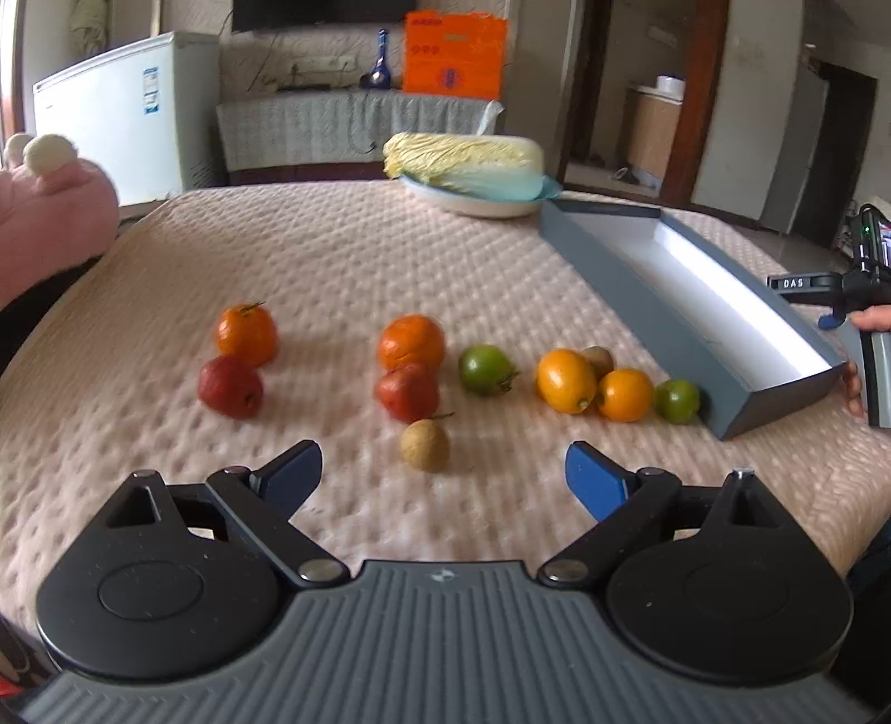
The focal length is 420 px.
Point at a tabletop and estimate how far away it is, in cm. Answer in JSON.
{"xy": [345, 267], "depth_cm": 34.4}
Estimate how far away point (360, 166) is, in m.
1.67
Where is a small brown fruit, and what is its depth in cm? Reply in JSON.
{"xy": [424, 445], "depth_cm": 18.5}
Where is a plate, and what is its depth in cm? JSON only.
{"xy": [474, 202], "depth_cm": 42.9}
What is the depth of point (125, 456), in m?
0.17
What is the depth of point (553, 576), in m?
0.06
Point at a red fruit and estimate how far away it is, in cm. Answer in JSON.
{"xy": [406, 391], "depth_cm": 20.1}
